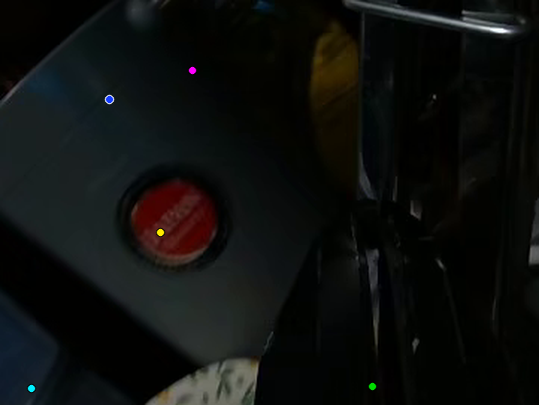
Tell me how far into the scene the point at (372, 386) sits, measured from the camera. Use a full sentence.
The point at (372, 386) lies at roughly 0.068m from the camera.
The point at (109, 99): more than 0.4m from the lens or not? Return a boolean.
false
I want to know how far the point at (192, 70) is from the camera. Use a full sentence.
The point at (192, 70) lies at roughly 0.277m from the camera.
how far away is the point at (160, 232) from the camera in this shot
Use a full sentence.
Measured from the camera, the point at (160, 232) is 0.274m away.
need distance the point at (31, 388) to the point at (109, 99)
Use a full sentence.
The direct distance between the point at (31, 388) and the point at (109, 99) works out to 0.223m.
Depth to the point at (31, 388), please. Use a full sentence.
Judging by eye, the point at (31, 388) is 0.392m from the camera.
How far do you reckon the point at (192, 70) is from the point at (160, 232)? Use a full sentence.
The real-world distance between the point at (192, 70) and the point at (160, 232) is approximately 0.076m.
